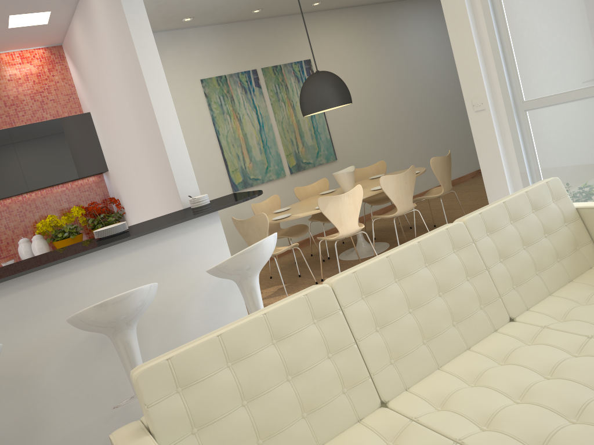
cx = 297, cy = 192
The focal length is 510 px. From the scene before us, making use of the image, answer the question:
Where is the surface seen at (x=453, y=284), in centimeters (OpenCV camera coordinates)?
(68, 40, 224)

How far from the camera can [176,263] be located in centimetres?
311

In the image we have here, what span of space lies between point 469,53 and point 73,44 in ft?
12.8

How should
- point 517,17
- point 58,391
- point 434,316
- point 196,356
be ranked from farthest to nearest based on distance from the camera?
point 517,17
point 58,391
point 434,316
point 196,356

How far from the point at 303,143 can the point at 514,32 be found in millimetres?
3437

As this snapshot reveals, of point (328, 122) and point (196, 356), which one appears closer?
point (196, 356)

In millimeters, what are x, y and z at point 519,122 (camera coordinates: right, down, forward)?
(1979, -620, 4567)

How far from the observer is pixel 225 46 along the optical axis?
674 cm

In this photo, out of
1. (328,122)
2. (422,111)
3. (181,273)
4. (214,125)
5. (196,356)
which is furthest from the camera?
(422,111)

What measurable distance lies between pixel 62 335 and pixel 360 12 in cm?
664

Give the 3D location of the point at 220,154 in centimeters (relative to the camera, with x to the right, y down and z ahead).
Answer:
(-99, -48, 663)

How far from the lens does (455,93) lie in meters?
8.89

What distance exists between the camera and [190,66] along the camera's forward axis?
6.48 metres

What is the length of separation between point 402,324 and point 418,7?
7.59 metres

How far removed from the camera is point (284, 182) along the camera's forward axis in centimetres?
709

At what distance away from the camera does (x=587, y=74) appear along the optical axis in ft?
13.1

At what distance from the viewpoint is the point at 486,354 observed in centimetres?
209

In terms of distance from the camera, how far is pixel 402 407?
73.6 inches

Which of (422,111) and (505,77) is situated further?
(422,111)

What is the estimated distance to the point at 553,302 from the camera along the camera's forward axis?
2.37 metres

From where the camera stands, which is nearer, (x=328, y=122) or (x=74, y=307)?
(x=74, y=307)

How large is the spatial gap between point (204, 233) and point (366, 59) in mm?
5502

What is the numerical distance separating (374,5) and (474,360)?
702 cm
